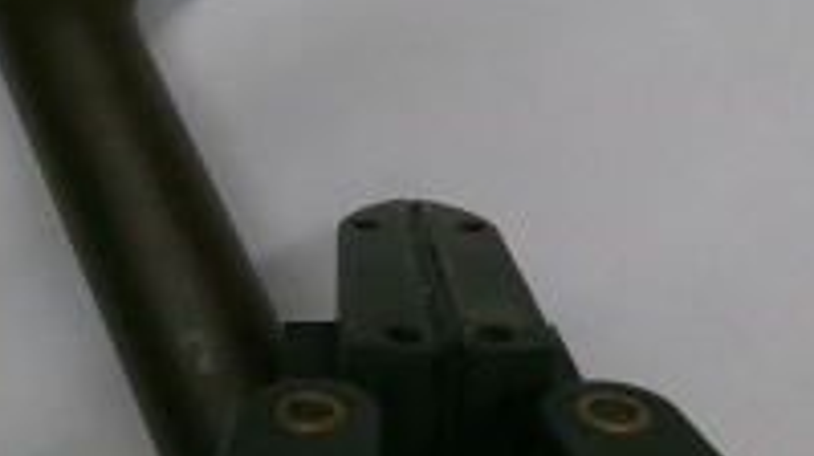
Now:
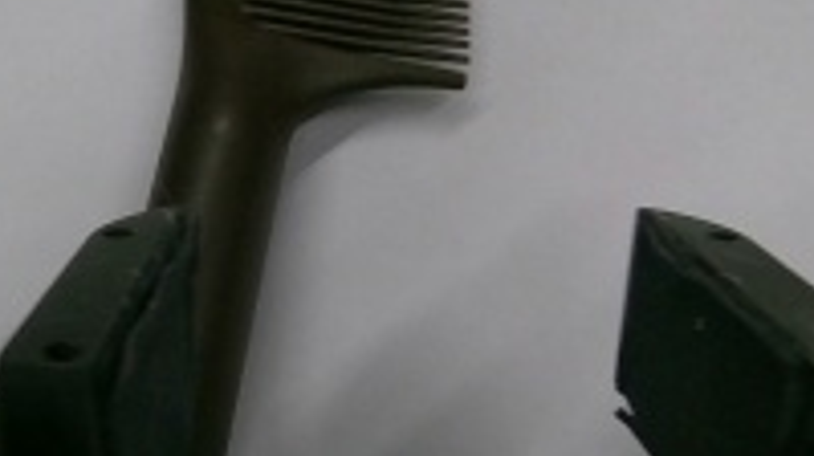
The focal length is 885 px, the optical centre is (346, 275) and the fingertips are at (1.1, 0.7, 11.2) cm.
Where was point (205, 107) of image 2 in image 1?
[36, 26]
